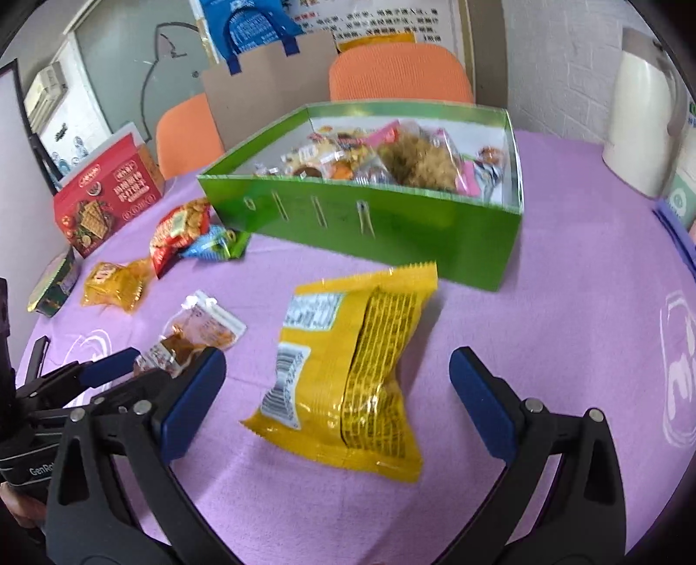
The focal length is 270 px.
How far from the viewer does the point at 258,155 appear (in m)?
0.292

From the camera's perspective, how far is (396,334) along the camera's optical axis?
118 mm

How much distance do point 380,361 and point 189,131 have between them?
99.7cm

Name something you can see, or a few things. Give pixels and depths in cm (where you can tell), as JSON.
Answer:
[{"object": "yellow snack bag", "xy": [348, 374], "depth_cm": 10.8}, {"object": "purple tabletop", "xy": [566, 304]}, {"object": "green box", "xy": [392, 226], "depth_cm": 16.0}]

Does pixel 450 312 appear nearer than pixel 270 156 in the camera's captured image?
Yes

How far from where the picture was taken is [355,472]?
108 mm

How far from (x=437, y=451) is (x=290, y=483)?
3.09 inches

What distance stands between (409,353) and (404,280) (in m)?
0.043

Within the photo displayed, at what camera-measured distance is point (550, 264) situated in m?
0.159

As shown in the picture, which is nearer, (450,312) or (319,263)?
(450,312)

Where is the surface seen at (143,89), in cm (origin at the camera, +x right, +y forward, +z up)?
(-93.6, 80.4, 89.3)

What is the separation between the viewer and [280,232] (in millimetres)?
232

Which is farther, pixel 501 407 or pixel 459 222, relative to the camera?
pixel 459 222

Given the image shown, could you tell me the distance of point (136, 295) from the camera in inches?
8.83

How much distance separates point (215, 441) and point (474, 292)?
0.637 ft

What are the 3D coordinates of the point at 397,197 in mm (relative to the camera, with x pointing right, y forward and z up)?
(34, 141, 42)

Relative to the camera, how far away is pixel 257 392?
0.488 ft

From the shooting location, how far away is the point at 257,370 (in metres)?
0.159
